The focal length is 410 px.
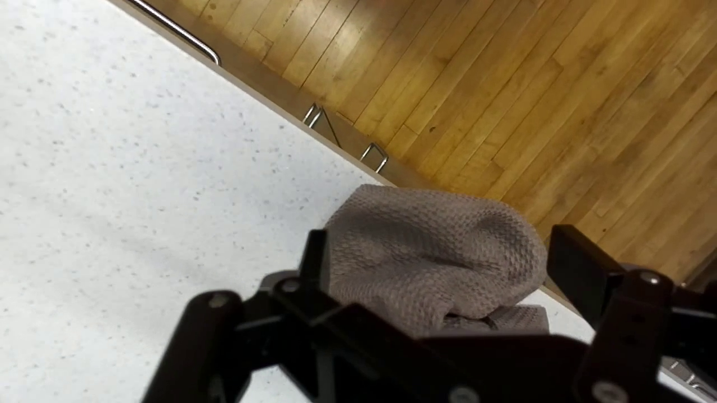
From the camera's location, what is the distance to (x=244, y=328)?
0.356 feet

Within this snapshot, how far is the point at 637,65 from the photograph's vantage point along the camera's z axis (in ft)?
3.653

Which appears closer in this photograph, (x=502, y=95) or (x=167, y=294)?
(x=167, y=294)

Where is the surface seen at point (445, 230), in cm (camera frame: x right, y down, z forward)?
(6.0, 2.0, 29.5)

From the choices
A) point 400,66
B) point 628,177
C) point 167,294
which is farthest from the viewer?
point 628,177

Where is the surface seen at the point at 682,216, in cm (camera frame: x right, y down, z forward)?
(102.3, 4.5, 131.0)

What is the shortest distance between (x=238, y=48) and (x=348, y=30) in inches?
10.33

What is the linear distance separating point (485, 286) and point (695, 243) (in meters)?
1.461

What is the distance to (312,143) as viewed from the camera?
27.3 cm

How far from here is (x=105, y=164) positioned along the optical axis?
25.9cm

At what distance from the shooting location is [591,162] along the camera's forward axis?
119.4 cm

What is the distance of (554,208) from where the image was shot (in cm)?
122.8

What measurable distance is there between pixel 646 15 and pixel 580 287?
4.133 feet

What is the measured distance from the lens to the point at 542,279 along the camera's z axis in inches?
12.76

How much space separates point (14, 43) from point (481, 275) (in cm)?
32.6

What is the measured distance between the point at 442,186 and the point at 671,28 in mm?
731

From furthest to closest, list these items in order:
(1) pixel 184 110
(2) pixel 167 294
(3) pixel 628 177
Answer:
(3) pixel 628 177
(2) pixel 167 294
(1) pixel 184 110

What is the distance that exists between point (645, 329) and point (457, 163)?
3.530ft

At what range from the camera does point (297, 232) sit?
0.293 metres

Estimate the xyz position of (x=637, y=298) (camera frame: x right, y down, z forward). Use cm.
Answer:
(6.7, 2.4, 10.0)

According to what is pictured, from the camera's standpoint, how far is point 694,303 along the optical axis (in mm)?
112

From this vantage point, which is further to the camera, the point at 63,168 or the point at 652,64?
the point at 652,64

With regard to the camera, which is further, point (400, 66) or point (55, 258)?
point (400, 66)
